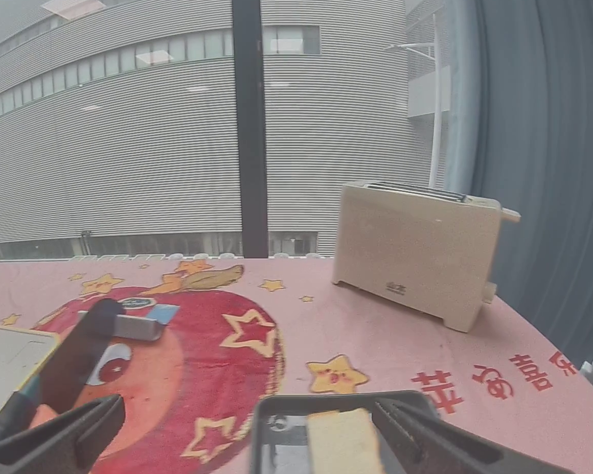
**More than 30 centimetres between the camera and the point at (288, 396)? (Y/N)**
N.

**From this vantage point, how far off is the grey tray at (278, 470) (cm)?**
About 14.5 centimetres.

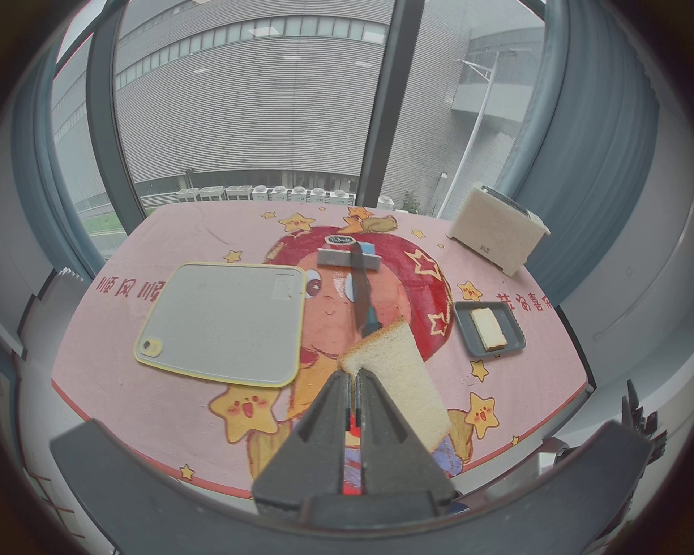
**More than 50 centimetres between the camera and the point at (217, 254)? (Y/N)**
N.

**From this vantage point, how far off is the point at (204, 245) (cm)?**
About 33.8 centimetres.

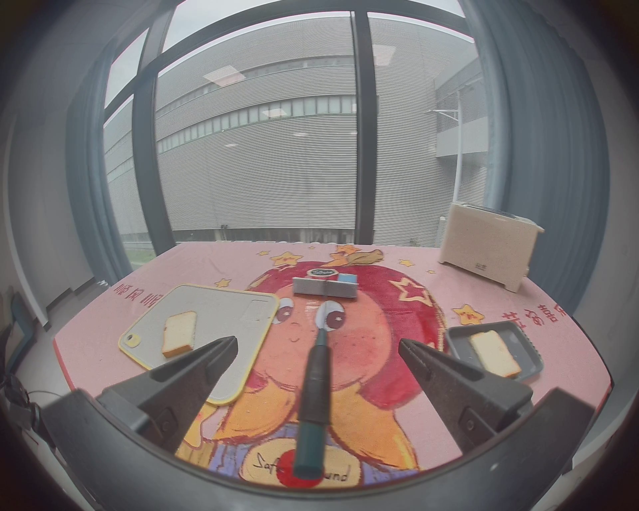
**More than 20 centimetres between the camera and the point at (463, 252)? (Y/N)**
Y.

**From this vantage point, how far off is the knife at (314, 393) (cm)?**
About 10.6 centimetres.

